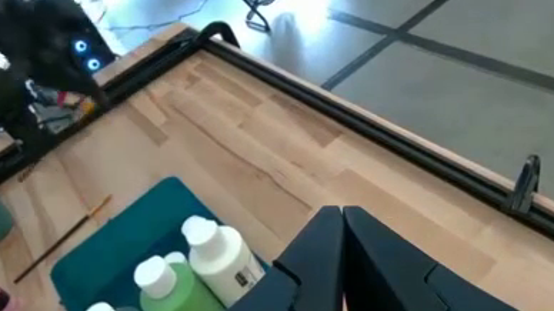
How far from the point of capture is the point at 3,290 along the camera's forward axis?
60.5cm

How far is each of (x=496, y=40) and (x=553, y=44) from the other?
9.22 inches

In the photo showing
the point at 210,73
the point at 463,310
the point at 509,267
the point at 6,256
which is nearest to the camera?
the point at 463,310

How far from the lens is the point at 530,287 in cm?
42.3

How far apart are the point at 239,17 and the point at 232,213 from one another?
2.526 meters

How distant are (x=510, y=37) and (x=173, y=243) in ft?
6.273

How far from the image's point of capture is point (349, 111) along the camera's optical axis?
2.196ft

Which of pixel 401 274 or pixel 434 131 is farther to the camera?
pixel 434 131

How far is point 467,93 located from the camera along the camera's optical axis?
1.832m

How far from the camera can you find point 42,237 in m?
0.719

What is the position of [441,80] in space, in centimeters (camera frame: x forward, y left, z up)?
(193.5, -70.3, 32.0)

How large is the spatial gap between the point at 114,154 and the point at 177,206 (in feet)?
0.839

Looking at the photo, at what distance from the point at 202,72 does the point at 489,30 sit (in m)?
1.670

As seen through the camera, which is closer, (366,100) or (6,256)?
(6,256)

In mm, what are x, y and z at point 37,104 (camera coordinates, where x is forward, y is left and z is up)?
(886, 442, 94)

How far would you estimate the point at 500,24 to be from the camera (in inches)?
81.63

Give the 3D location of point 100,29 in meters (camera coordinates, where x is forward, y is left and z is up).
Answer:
(3.575, 1.323, 0.955)

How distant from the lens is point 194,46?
3.191ft

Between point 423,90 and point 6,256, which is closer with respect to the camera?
point 6,256

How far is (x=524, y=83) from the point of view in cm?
177.5

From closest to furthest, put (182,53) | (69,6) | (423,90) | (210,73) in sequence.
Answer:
(69,6) < (210,73) < (182,53) < (423,90)

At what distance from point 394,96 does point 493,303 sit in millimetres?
1984

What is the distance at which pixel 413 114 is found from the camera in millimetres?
1848
